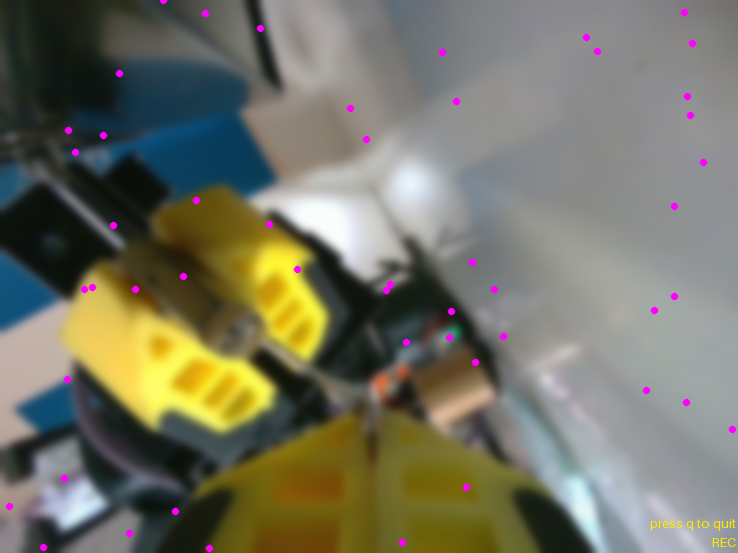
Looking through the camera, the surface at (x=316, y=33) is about 37.9 centimeters away.
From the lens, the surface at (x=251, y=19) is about 12.4 centimeters away.
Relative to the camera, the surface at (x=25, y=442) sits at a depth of 35.1 centimeters.
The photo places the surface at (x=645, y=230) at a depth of 6.4 centimeters.
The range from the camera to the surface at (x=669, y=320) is 6.9 centimeters.
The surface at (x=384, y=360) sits 44.0 centimeters from the camera.
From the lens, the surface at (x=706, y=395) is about 7.0 centimeters away.
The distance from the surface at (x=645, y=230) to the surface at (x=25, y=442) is 44.2 centimeters.
